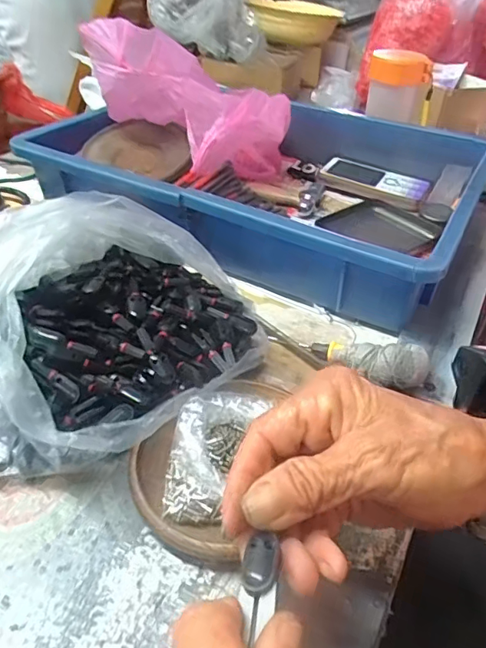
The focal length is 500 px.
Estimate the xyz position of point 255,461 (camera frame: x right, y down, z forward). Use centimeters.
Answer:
(0.5, 5.6, 20.8)

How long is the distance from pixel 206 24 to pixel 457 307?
59.3 centimetres

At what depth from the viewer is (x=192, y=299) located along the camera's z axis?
397 millimetres

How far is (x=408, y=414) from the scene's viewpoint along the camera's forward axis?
207 millimetres

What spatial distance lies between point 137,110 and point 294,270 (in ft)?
0.799

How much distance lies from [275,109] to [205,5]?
35.5 cm

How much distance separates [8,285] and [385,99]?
51.1cm

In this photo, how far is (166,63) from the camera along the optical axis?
0.507m

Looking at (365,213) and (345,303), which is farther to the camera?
(365,213)

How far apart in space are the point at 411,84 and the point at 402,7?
24.5 cm

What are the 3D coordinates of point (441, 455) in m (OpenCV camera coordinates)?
(0.078, 0.052, 0.195)

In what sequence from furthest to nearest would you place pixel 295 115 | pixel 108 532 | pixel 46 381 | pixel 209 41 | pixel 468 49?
pixel 468 49, pixel 209 41, pixel 295 115, pixel 46 381, pixel 108 532

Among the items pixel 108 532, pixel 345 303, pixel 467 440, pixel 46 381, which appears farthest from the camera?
pixel 345 303

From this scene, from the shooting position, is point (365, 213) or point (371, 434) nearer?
point (371, 434)

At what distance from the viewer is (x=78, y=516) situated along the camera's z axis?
288 mm

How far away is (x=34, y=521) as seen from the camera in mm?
286

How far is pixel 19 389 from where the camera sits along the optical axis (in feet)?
0.914

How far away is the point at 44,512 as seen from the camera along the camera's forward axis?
0.950 feet

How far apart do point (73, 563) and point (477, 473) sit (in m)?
0.203

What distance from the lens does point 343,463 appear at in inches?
7.72

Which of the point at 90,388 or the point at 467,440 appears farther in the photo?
the point at 90,388

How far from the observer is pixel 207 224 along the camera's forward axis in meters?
0.421

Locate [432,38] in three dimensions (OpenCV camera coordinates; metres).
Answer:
(0.293, -0.440, 0.747)
